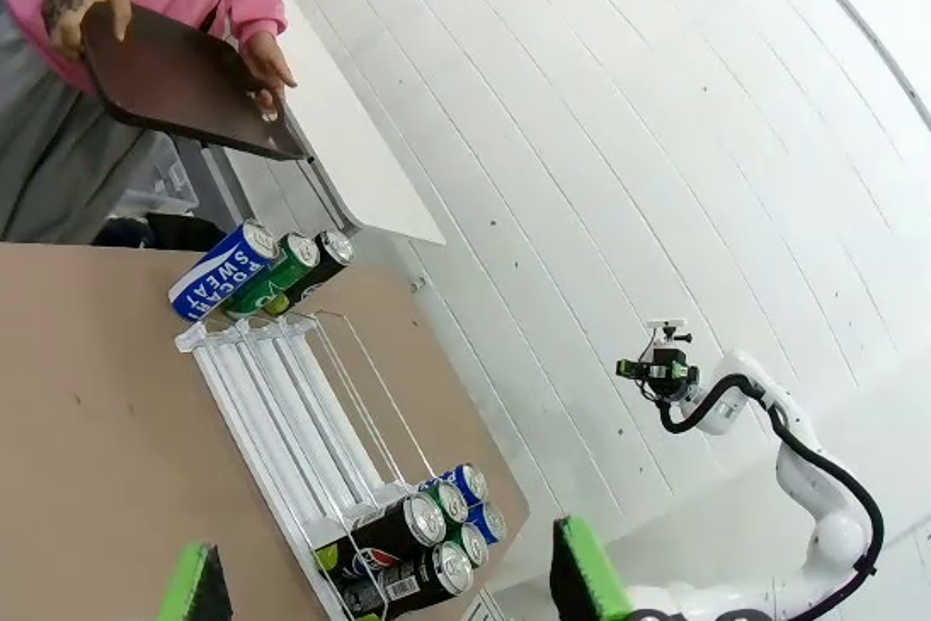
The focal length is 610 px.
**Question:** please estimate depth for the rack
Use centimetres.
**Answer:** ~73.6 cm

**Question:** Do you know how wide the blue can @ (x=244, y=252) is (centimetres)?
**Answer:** ~5.2 cm

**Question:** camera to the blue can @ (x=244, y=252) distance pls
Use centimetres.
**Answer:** ~62.0 cm

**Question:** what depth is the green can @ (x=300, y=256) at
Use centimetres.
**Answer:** ~69.2 cm

